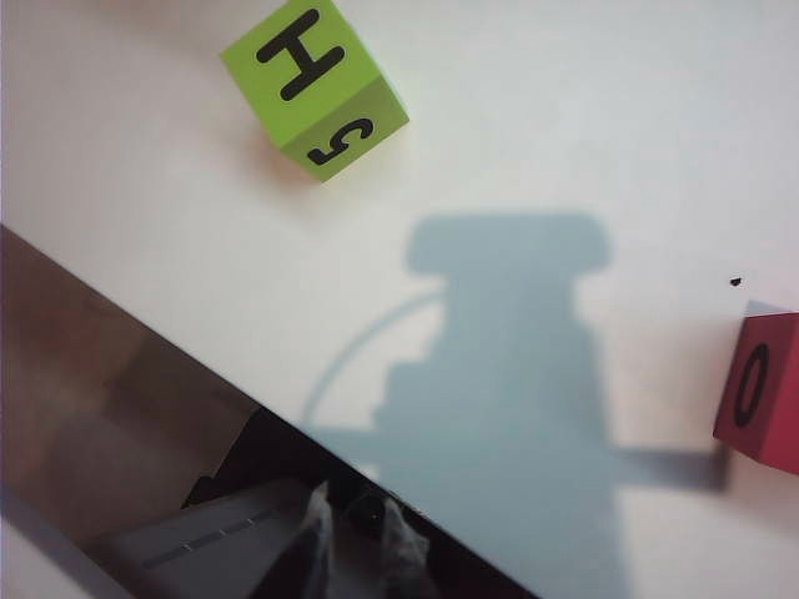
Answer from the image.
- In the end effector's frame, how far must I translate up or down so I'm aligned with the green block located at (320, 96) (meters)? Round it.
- Move 0.03 m up.
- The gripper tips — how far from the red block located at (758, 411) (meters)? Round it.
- Something like 0.16 m.
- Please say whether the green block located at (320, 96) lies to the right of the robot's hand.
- no
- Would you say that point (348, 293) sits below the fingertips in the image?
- No.
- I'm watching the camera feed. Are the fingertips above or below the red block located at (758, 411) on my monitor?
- The fingertips appear below the red block located at (758, 411) in the shot.
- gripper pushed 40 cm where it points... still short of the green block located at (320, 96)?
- no
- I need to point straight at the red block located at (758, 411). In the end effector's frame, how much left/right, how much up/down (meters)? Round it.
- Move 0.12 m right and 0.05 m down.
